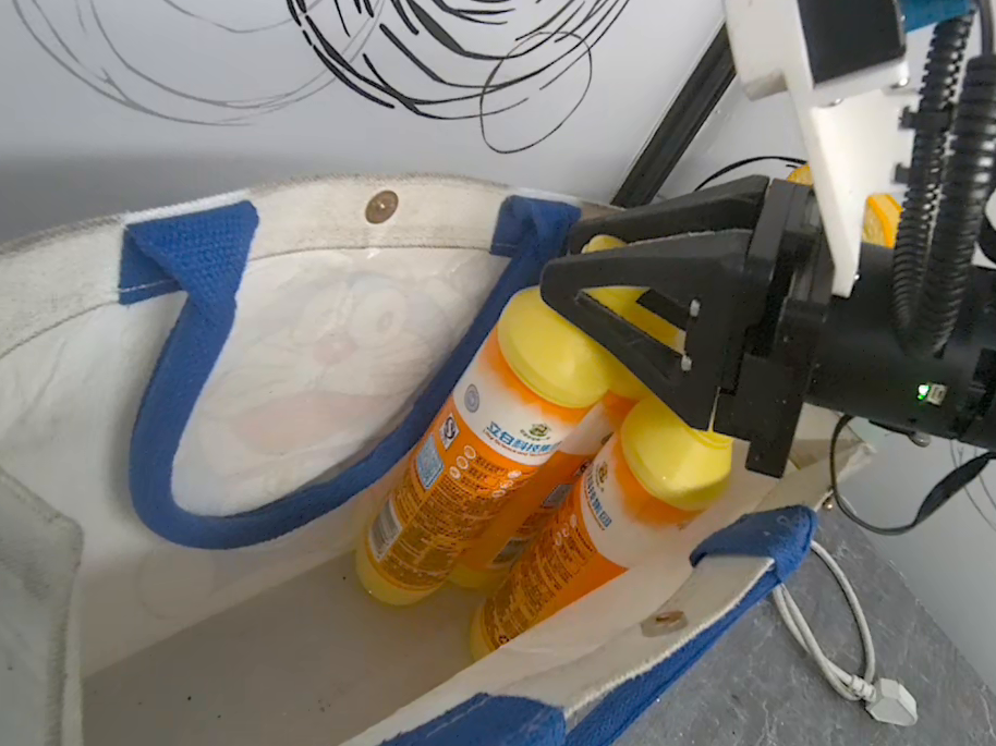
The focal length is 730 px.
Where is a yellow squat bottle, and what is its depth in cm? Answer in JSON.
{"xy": [533, 386], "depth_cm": 29.2}
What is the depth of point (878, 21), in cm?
19.4
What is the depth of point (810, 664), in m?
0.57
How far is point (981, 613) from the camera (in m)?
0.73
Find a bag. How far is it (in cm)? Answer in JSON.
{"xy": [111, 427], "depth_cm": 23.7}
